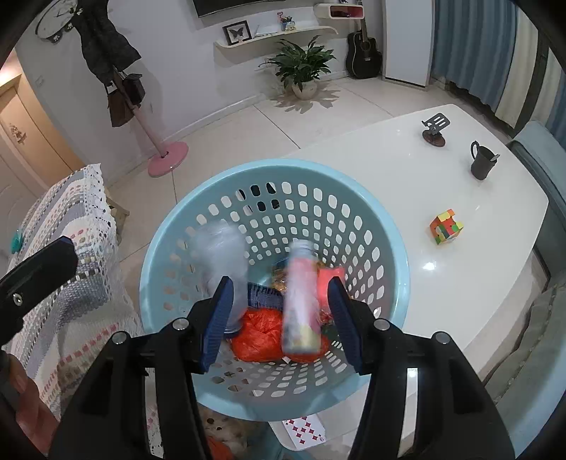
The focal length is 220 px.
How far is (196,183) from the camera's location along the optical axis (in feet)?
4.085

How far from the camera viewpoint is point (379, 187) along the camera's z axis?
1.701ft

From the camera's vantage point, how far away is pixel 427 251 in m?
0.412

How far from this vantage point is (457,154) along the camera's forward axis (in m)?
0.540

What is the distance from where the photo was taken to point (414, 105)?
1.357 meters

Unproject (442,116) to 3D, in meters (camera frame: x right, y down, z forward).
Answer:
(0.555, -0.395, 0.528)

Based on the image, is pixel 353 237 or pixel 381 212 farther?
pixel 353 237

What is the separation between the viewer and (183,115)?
1.451 meters

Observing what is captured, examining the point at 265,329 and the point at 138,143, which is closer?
the point at 265,329

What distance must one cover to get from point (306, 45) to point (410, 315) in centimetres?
198.2

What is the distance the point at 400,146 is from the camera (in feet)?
1.921

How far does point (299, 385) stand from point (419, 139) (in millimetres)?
769

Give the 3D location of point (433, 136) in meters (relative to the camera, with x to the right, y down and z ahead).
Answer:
(0.536, -0.333, 0.583)

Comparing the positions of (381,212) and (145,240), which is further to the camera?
(145,240)

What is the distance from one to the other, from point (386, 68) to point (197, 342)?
2448 millimetres

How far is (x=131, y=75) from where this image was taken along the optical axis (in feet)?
2.818

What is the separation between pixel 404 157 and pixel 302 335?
22.93 inches

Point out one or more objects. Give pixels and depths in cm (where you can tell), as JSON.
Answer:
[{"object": "clear bottle", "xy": [221, 254]}, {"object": "pink yoghurt bottle", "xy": [301, 301], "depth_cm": 27.2}, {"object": "light blue perforated basket", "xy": [396, 247], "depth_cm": 17.8}, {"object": "dark mug", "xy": [482, 164]}, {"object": "colour cube", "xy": [446, 226], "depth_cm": 38.1}, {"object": "phone stand", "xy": [435, 130], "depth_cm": 54.8}]
